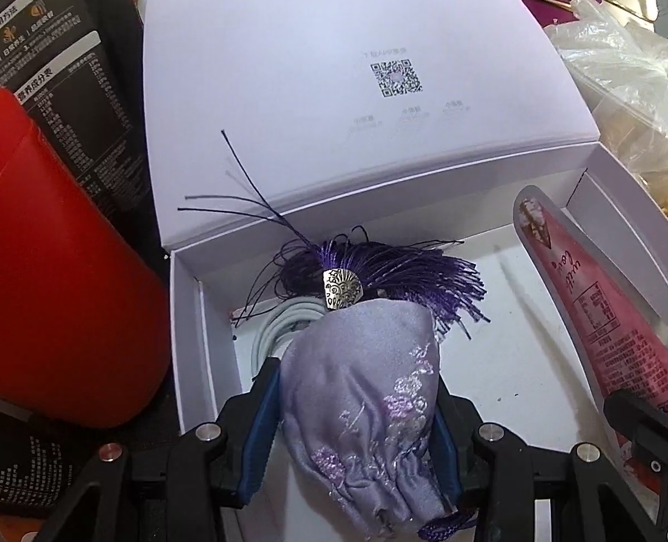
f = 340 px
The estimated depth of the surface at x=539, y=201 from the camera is 123 mm.
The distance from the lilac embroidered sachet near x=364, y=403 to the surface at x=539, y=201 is 109 mm.
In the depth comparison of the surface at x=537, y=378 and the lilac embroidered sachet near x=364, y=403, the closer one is the lilac embroidered sachet near x=364, y=403.
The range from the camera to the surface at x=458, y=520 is 75 mm.
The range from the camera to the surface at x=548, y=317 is 144 mm.
